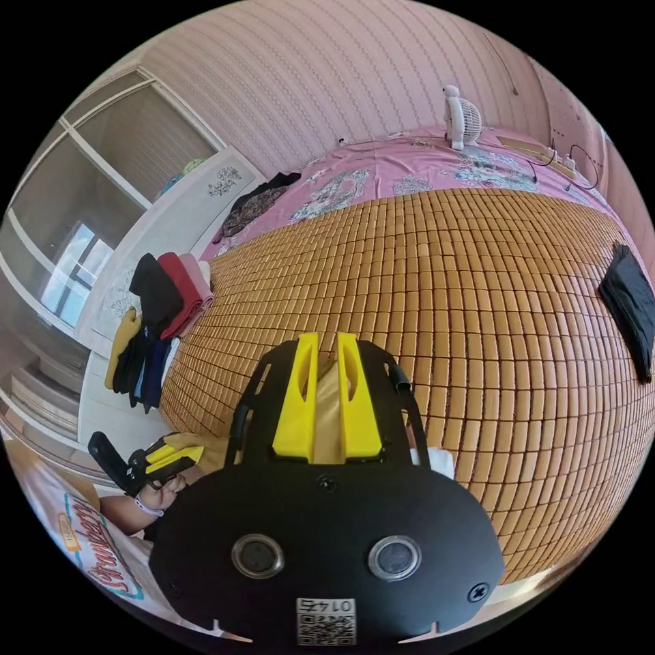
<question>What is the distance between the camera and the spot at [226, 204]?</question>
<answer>about 114.7 cm</answer>
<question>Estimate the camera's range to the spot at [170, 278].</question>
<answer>about 58.6 cm</answer>
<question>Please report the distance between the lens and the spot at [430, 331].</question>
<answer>about 27.3 cm</answer>
